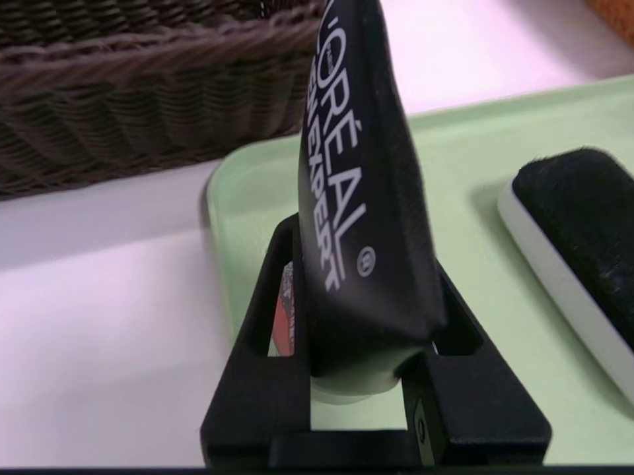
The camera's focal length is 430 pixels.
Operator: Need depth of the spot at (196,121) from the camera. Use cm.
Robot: 21.9 cm
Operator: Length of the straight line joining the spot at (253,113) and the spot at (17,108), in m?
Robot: 0.105 m
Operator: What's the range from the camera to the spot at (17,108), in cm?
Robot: 17.2 cm
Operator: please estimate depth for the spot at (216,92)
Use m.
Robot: 0.197 m
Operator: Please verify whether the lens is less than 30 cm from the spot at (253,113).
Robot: Yes
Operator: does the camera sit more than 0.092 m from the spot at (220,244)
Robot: Yes
